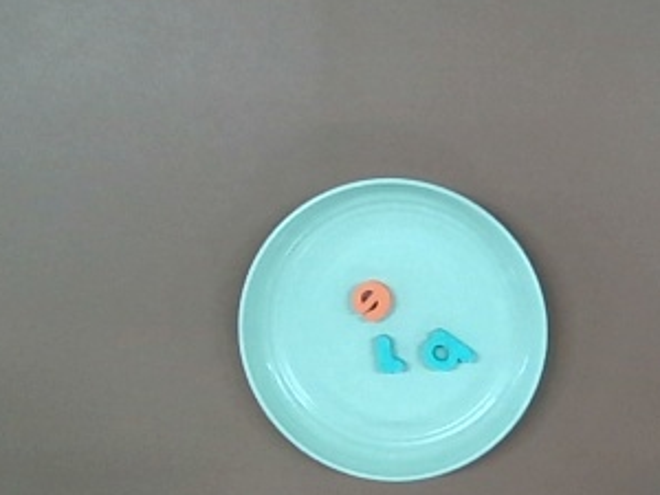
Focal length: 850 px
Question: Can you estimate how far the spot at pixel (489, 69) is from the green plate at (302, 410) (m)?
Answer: ~0.255 m

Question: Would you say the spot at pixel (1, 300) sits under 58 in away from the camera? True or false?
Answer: true

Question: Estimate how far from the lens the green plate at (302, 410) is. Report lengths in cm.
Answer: 57.5 cm or so.

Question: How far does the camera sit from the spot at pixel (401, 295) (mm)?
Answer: About 560 mm.

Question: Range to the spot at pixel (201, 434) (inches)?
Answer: About 23.8 in.

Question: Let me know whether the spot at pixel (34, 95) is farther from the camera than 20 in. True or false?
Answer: true

